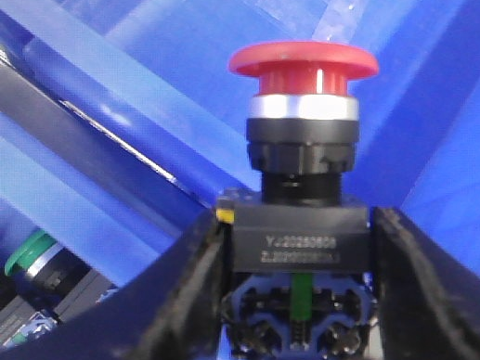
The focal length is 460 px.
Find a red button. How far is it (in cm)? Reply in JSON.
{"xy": [295, 68], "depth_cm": 10.9}
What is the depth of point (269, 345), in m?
0.104
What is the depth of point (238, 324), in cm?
10.5
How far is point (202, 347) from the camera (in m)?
0.085
